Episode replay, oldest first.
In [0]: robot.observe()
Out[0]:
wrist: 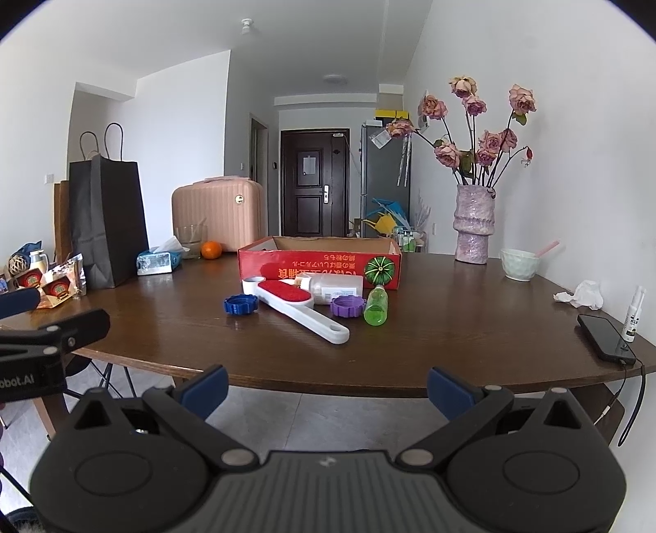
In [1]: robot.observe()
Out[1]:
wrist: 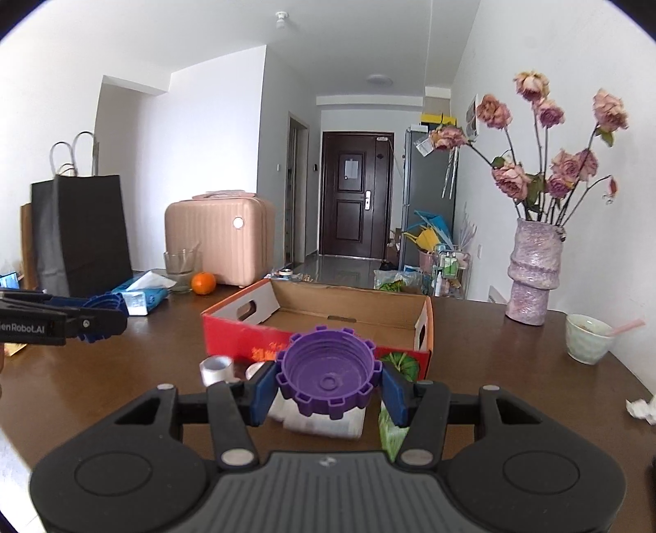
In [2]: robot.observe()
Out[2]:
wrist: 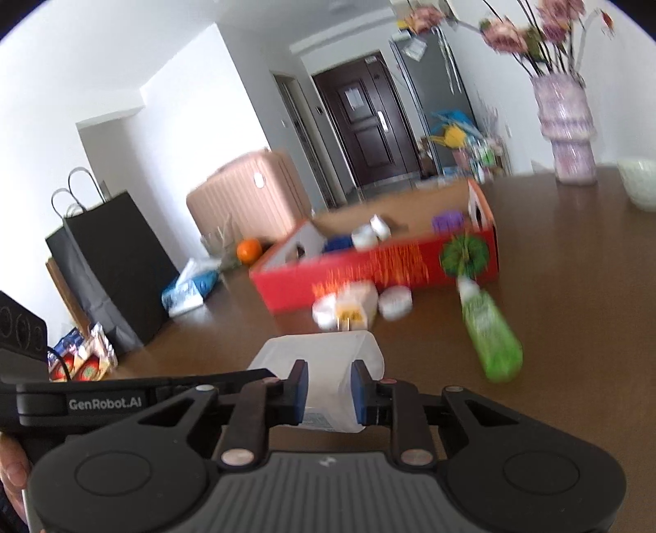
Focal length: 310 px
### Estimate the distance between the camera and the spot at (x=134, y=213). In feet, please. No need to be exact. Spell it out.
two feet

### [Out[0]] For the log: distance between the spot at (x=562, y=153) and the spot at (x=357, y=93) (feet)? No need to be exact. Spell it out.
fifteen feet

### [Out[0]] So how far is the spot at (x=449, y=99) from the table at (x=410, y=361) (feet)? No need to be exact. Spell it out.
six feet

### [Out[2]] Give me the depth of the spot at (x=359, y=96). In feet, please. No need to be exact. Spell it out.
thirteen feet

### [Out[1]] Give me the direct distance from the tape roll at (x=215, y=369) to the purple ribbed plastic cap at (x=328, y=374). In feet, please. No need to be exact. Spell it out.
one foot

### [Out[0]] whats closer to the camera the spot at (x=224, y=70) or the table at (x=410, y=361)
the table at (x=410, y=361)

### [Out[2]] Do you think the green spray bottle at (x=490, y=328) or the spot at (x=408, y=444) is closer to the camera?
the spot at (x=408, y=444)

